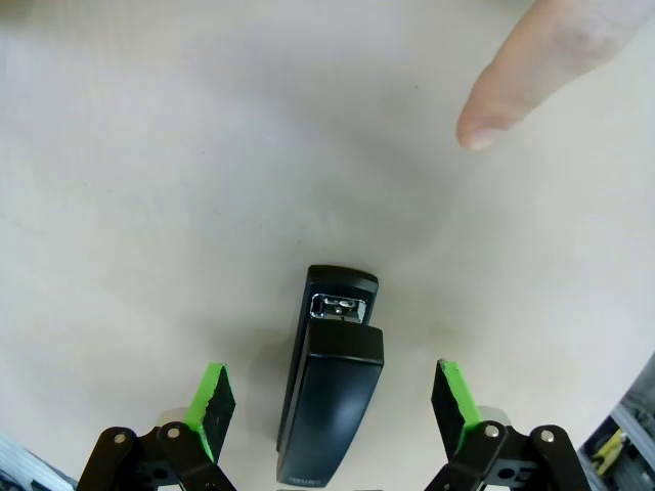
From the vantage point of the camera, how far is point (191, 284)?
165 millimetres

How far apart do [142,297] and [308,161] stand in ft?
0.344

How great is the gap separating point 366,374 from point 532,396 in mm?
123

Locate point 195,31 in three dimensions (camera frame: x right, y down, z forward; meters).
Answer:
(-0.048, -0.088, 0.122)

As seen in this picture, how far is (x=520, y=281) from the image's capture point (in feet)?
0.507

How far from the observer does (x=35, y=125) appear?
140 millimetres

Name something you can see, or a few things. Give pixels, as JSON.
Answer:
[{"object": "stapler", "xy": [333, 382]}]

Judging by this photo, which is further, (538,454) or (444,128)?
(444,128)

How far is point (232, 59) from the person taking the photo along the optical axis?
127mm

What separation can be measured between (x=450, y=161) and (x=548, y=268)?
0.235 ft

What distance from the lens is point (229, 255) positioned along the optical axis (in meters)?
0.157

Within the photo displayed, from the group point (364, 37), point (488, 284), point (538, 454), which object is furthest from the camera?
point (488, 284)

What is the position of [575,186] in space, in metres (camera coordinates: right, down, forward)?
(0.113, -0.031, 0.136)

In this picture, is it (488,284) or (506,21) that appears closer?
(506,21)

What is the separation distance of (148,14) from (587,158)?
19.6 cm

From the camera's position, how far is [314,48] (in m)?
0.123

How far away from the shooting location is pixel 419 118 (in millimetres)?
131

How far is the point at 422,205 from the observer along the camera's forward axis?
0.144 m
